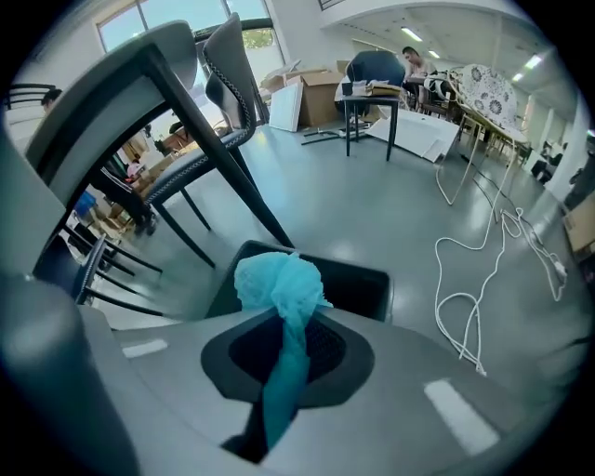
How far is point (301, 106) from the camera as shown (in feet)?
5.364

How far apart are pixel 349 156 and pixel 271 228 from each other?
2.986ft

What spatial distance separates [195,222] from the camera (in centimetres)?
89.7

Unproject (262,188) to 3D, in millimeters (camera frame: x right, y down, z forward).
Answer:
(-233, -320, 936)

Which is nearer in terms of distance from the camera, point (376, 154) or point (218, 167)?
point (218, 167)

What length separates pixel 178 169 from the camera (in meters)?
0.312

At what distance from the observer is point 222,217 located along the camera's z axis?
844 millimetres

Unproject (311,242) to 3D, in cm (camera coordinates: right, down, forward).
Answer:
(6.4, 3.1, 57.6)

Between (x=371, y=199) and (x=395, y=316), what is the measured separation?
0.527m

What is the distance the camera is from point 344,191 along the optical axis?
0.725 meters

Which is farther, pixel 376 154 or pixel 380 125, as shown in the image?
pixel 380 125

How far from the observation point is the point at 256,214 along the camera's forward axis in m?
0.394

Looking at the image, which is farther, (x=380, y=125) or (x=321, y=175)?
(x=380, y=125)

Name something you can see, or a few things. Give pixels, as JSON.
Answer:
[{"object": "bin", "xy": [364, 286]}]

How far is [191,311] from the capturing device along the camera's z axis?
49.1 cm

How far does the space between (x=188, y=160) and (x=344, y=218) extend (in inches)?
24.93

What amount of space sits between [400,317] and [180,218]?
1.521 m

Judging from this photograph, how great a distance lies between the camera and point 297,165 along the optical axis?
1.028 meters
